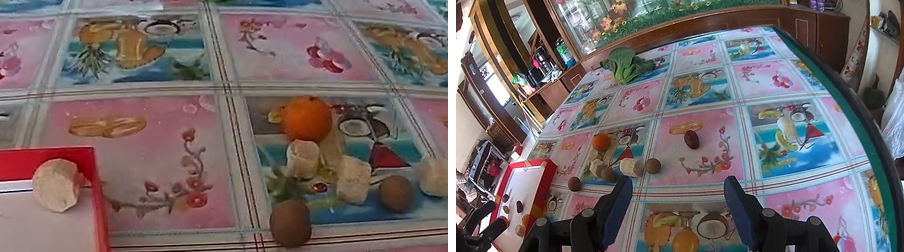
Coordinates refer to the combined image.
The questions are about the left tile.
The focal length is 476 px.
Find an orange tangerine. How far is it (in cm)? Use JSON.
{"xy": [308, 118], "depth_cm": 29.9}
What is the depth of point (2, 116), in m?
0.33
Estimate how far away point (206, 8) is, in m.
0.47
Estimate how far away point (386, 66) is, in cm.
39.9
